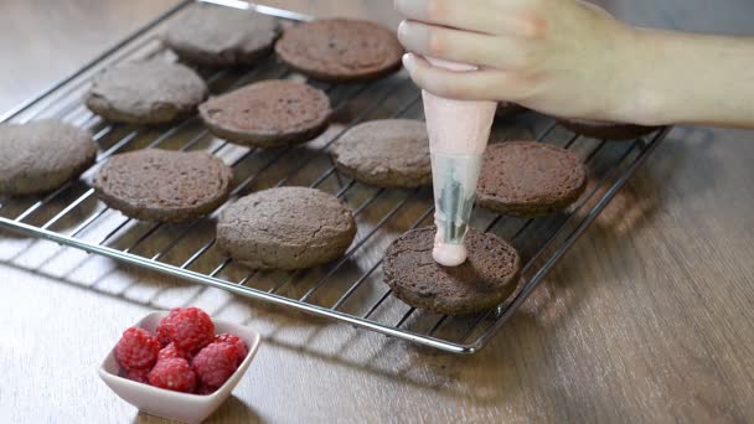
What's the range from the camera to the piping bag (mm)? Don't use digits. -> Eight hundred twenty-six millimetres
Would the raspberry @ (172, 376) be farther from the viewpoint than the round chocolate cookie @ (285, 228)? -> No
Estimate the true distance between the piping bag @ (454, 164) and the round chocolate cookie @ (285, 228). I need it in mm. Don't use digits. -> One hundred seventy-seven millimetres
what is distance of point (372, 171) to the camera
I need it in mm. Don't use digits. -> One thousand forty-four millimetres
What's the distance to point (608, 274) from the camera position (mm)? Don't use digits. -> Nine hundred seventy-six millimetres
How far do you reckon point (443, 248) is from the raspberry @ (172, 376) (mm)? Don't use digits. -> One hundred seventy millimetres
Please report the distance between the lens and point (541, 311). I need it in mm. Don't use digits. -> Nine hundred forty-six millimetres
